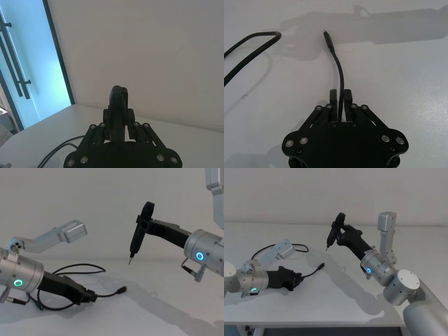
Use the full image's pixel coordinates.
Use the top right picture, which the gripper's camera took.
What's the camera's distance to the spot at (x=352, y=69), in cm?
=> 21.5 cm, roughly.
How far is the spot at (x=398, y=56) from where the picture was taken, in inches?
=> Maybe 8.8 in.
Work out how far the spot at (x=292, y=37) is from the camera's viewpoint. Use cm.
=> Around 23.4 cm.
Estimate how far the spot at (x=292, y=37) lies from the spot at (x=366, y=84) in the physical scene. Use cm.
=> Best guess: 14.7 cm.
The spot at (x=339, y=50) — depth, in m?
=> About 0.226 m.
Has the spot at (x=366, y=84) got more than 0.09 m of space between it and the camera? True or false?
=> true
